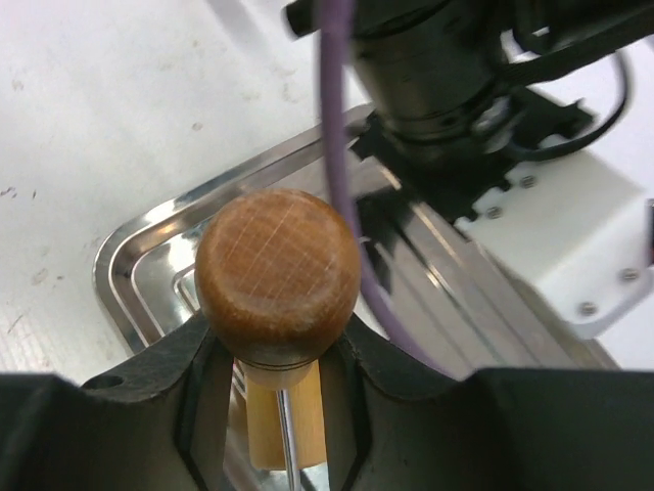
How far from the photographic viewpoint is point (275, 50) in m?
0.36

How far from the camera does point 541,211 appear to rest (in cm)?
19.9

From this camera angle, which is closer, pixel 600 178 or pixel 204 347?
pixel 204 347

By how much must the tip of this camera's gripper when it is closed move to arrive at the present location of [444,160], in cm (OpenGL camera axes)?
(7.1, 5.8, -6.3)

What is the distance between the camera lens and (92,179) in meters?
0.28

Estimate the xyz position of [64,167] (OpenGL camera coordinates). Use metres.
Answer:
(-0.175, 0.052, -0.279)

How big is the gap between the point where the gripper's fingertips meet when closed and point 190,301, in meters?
0.14

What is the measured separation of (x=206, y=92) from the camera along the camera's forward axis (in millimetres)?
327

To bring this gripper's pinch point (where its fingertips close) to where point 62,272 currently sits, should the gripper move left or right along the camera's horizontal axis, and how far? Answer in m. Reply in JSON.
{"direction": "left", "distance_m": 0.144}

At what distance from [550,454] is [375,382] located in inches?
1.68

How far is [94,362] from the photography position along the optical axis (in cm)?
24.4

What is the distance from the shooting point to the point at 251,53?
351mm

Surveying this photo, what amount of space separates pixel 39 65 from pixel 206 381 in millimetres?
317

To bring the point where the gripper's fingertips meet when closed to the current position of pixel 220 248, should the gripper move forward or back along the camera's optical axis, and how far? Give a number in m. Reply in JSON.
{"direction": "back", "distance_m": 0.070}

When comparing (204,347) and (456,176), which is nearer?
(204,347)

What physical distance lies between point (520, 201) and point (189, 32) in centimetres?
28.2

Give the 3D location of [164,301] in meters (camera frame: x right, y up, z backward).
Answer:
(-0.101, -0.035, -0.267)

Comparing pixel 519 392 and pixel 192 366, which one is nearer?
pixel 519 392

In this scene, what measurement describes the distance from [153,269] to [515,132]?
0.21 m

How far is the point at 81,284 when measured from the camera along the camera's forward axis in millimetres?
257

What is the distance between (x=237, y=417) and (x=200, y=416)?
0.18m

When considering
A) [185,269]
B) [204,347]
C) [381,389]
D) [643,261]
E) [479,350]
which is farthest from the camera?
[479,350]

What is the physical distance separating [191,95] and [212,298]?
284mm

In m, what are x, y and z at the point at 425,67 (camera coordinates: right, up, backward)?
(0.034, 0.062, -0.158)

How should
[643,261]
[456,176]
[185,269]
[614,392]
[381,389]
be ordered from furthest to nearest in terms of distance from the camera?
[185,269] → [456,176] → [643,261] → [381,389] → [614,392]

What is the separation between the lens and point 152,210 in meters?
0.28

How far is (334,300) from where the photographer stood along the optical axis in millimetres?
79
